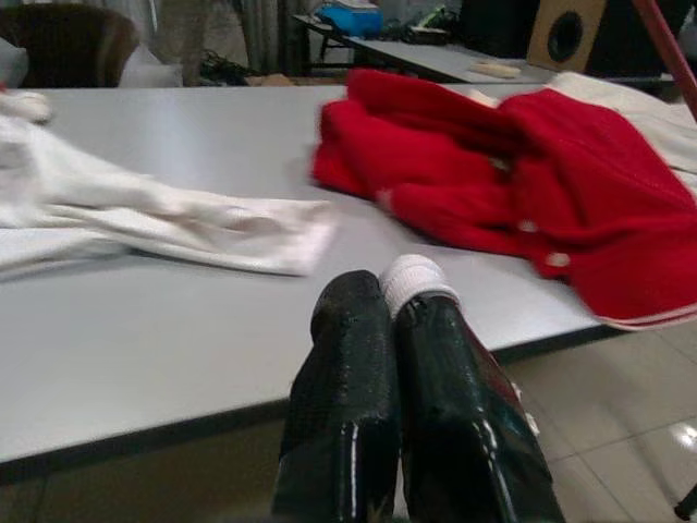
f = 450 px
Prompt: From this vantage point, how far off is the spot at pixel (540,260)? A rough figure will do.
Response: 32 cm

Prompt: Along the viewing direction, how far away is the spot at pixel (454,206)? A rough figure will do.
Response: 34 cm

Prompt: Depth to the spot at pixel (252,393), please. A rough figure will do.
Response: 20 cm

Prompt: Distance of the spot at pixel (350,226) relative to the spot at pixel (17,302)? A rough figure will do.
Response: 22 cm

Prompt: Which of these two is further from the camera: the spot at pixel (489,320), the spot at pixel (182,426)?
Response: the spot at pixel (489,320)

